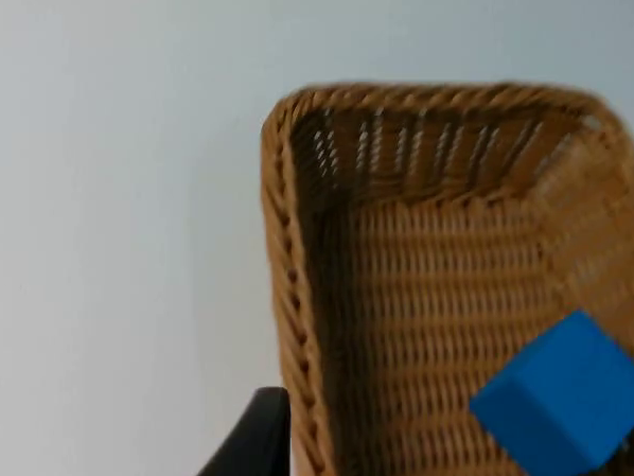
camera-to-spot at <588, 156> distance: 36 cm
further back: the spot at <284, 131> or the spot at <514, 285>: The spot at <514, 285>
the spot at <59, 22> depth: 39 cm
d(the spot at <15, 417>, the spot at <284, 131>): 18 cm
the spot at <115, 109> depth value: 37 cm
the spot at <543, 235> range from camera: 38 cm
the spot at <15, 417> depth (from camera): 29 cm
